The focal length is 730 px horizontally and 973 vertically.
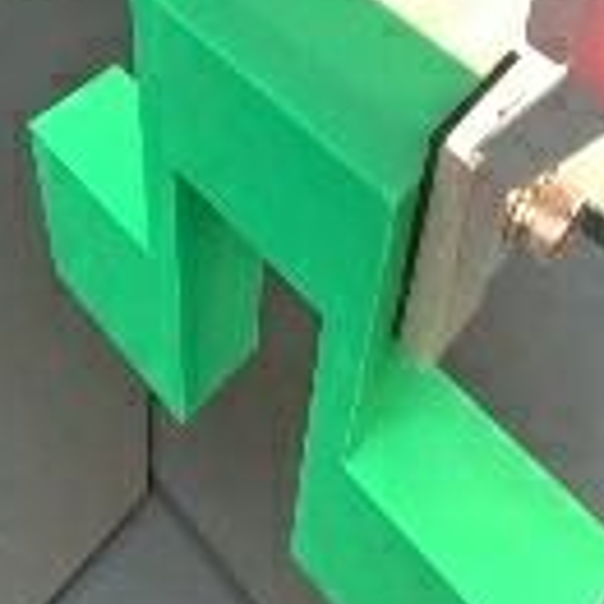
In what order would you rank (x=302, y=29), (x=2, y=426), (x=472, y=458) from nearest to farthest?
1. (x=302, y=29)
2. (x=472, y=458)
3. (x=2, y=426)

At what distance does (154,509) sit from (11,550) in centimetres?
8.0

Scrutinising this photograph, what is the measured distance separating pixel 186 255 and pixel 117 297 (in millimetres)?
39

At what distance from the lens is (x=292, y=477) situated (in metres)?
0.360

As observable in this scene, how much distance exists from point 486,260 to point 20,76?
301 mm

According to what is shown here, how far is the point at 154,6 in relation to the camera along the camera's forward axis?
13.7 cm

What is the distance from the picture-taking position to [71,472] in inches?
14.47

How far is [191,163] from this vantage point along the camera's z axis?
0.492ft

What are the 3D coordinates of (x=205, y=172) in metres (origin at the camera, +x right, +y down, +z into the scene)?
(-0.020, -0.020, 0.148)

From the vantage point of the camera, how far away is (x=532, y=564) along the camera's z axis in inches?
5.88

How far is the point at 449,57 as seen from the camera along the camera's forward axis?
0.134 metres

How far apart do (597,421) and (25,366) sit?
26.5cm

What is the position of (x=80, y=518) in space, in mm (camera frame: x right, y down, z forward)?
(-116, 85, 370)

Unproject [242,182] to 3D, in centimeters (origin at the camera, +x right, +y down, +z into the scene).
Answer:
(-1.2, -1.7, 14.0)

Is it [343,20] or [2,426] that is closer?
[343,20]

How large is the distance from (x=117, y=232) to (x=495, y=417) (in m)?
0.196

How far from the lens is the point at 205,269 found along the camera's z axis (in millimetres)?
183

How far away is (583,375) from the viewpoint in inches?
12.17

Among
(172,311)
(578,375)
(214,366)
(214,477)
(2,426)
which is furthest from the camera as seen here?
(214,477)

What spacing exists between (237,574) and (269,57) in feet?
0.922

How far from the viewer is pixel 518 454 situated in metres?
0.163

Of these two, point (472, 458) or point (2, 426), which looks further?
point (2, 426)
